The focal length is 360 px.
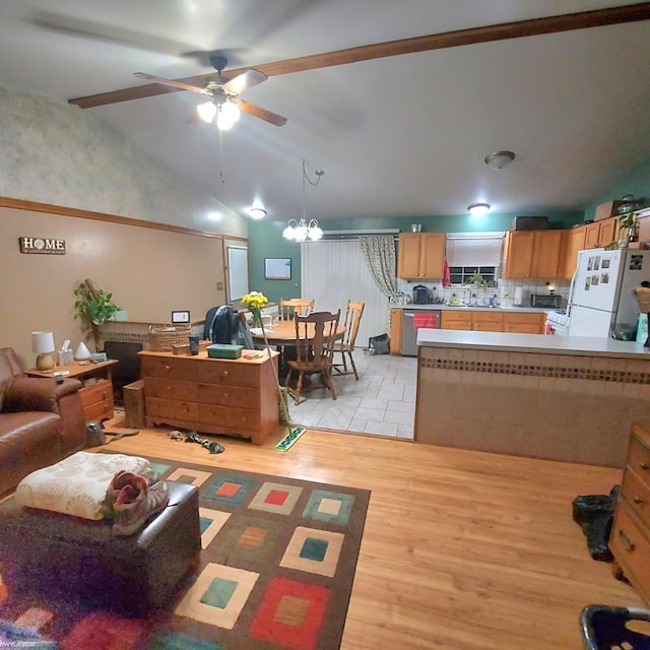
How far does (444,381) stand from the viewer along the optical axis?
283 centimetres

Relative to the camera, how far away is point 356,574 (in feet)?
5.60

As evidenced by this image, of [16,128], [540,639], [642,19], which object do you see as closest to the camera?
[540,639]

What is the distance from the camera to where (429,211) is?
5.73 m

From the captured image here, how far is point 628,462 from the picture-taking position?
66.8 inches

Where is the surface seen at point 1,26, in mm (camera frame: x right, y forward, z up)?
(-2168, 2400, 1998)

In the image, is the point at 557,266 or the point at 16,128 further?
the point at 557,266

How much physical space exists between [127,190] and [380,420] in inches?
152

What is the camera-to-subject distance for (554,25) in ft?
7.48

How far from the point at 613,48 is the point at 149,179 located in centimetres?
465

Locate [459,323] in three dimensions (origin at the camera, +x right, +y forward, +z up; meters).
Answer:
(2.08, 5.52, 0.02)

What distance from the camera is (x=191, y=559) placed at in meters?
1.71

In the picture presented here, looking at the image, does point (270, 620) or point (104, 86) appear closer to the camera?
point (270, 620)

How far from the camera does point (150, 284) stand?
4559 mm

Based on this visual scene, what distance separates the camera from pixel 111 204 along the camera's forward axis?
3.98 meters

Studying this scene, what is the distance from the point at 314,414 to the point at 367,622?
207 centimetres

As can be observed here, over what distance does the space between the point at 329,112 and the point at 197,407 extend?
2959 millimetres

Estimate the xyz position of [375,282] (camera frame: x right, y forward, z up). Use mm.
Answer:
(890, 6340, 746)

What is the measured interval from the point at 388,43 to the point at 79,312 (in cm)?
371

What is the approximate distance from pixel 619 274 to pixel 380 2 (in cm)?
268

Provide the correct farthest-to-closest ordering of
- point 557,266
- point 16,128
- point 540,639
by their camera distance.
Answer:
point 557,266
point 16,128
point 540,639

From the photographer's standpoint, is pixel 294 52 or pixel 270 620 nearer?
pixel 270 620

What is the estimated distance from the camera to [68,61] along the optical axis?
2809 mm
